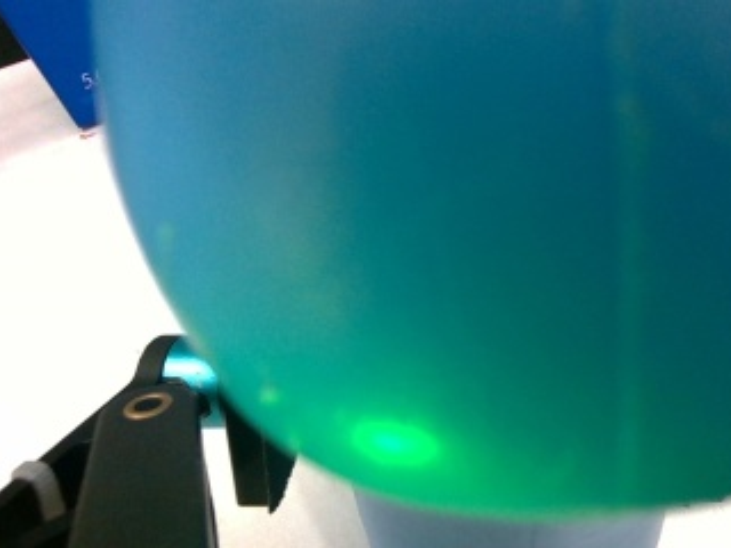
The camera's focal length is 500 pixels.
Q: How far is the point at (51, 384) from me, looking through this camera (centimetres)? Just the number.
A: 21.6
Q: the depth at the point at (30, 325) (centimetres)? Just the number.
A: 24.4
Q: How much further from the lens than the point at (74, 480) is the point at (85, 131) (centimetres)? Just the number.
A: 31.1
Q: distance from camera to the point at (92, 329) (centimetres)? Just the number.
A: 23.5
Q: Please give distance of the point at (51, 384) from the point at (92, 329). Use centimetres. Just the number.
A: 2.9
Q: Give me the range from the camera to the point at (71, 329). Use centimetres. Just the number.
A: 23.8
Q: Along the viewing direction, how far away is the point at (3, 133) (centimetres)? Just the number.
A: 41.1
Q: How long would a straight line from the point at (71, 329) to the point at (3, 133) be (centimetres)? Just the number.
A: 26.5
